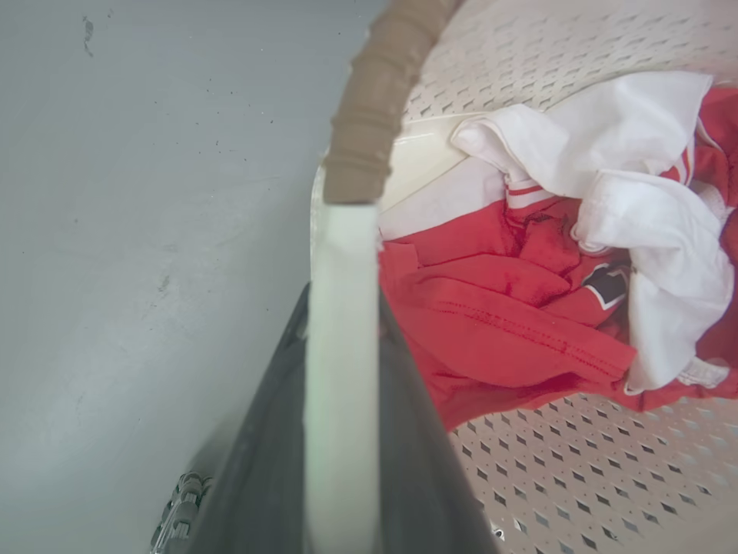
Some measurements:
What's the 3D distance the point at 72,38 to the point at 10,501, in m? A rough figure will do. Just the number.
0.53
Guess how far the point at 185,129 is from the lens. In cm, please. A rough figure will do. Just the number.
41
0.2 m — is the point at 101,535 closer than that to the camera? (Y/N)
N
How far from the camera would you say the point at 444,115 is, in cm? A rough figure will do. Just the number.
21
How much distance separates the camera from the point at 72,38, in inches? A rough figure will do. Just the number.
15
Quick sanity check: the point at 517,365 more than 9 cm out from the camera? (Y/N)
Y
